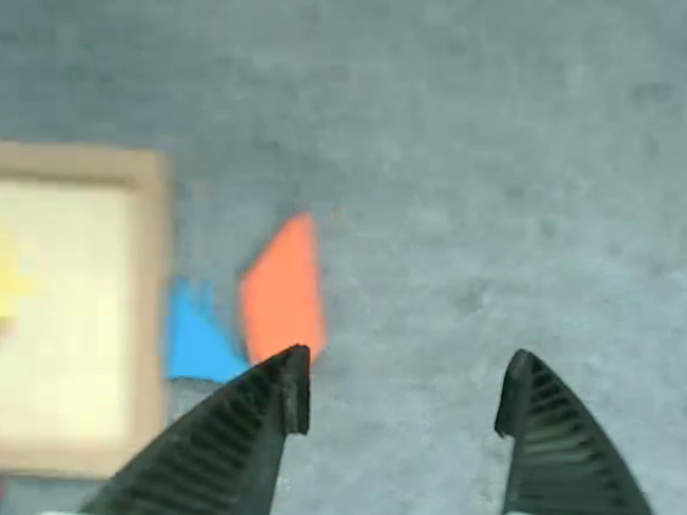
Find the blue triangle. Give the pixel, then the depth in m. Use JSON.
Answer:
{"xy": [194, 335], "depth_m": 0.200}

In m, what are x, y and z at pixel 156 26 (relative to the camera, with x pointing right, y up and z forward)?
(-0.069, 0.085, 0.203)

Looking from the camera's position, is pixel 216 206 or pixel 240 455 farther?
pixel 216 206

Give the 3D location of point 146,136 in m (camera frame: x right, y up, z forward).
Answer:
(-0.073, 0.045, 0.205)

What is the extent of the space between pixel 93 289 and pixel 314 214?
0.09 m

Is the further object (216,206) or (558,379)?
(216,206)

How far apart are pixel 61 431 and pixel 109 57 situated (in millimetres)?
140

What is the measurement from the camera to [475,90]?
20.5 cm

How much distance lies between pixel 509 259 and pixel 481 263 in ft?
0.04

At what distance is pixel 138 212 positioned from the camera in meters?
0.20

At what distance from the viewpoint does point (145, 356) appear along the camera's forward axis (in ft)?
0.66

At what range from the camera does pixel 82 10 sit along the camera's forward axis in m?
0.20

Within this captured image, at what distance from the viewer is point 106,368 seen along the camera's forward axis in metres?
0.21

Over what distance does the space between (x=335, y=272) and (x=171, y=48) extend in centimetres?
10.2

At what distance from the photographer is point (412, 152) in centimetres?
20.6

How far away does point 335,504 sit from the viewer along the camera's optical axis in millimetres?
210

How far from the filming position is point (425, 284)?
8.17 inches
